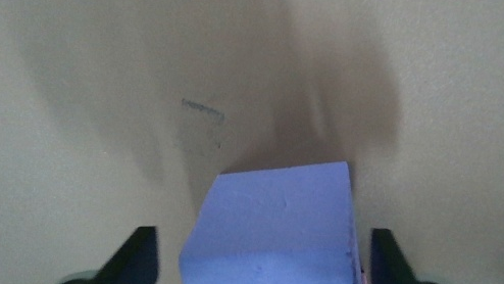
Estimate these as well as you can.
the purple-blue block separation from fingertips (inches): 1.8
